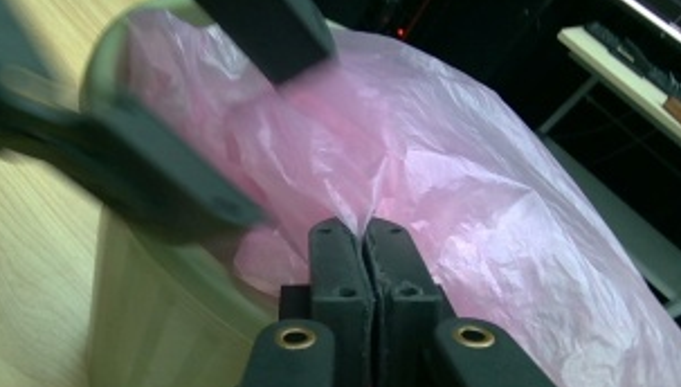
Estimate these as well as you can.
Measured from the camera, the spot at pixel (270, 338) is 6.7 centimeters away.
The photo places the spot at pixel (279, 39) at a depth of 12.1 centimeters.
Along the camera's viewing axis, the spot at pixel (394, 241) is 9.3 centimeters out.
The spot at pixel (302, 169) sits 11.1 centimeters from the camera.
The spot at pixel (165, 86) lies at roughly 12.6 centimeters from the camera.
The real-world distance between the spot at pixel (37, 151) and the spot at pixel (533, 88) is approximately 192.5 centimeters.
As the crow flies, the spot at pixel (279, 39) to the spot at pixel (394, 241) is 6.0 centimeters.
